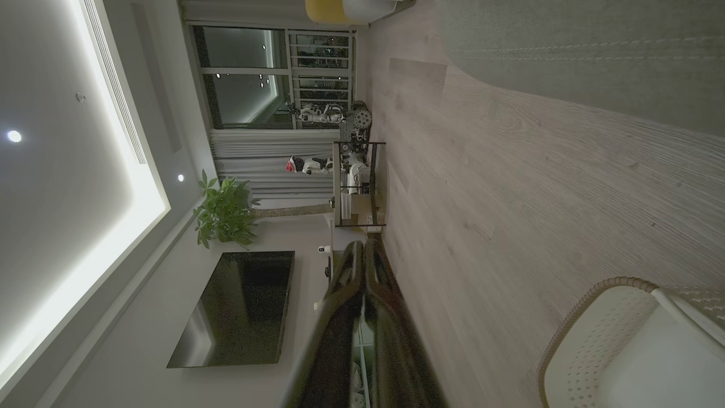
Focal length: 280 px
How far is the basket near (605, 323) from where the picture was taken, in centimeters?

~39.8 cm

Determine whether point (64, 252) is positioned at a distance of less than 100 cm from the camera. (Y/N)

N

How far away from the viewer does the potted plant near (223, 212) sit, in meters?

~3.180 m

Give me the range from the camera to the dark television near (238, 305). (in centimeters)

~224.2 cm

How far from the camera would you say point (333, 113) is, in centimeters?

~321.1 cm

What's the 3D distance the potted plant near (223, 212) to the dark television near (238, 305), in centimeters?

~131.5 cm

